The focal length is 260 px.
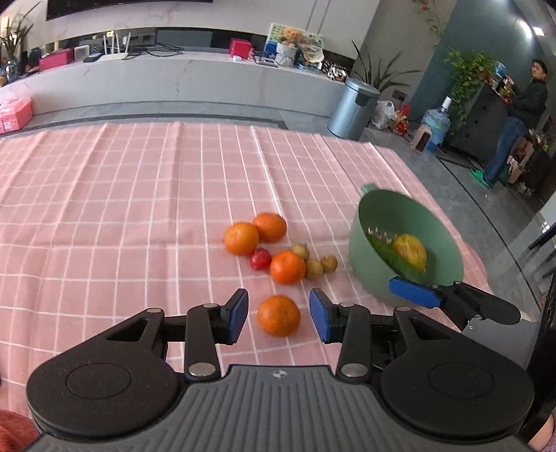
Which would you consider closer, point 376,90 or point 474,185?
point 376,90

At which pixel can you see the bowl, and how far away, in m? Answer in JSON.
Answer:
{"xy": [407, 226], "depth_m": 0.411}

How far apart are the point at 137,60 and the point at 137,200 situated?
4.635 ft

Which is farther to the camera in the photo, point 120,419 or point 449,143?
point 449,143

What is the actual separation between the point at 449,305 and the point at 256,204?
1.002ft

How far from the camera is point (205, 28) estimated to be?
1.305m

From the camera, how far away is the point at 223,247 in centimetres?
33.3

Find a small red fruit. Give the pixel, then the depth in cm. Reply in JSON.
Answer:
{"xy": [261, 259], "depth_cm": 31.2}

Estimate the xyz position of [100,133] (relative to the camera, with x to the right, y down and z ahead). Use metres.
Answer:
(-0.377, -0.212, 0.426)

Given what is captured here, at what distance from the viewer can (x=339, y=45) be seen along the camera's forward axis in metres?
1.557

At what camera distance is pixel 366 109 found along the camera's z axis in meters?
1.433

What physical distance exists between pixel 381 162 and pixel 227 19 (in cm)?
152.1

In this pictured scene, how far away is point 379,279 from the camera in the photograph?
11.43 inches

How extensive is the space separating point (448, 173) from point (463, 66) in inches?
43.77

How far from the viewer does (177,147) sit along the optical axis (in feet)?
1.465

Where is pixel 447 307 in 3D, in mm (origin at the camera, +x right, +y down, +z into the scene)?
(144, 63, 180)

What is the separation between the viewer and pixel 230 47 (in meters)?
1.436

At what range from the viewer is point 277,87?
5.050 ft

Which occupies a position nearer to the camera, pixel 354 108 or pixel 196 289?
pixel 196 289
